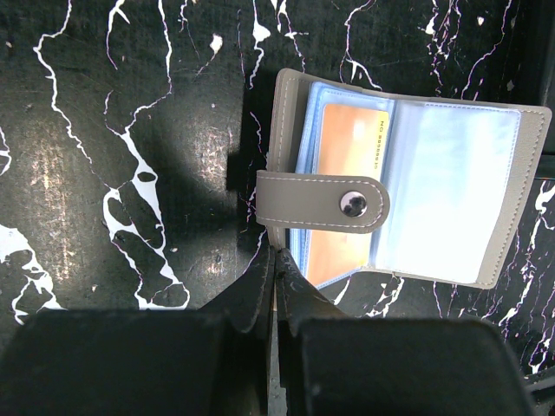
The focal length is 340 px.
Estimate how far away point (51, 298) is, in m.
0.15
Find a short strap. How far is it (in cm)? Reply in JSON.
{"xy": [291, 199], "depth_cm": 12.9}
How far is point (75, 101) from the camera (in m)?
0.13
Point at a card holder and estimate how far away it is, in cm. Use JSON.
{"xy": [461, 160], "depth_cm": 17.3}
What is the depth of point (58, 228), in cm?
14.3
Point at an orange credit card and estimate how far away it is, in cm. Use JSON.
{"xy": [353, 139], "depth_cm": 16.1}
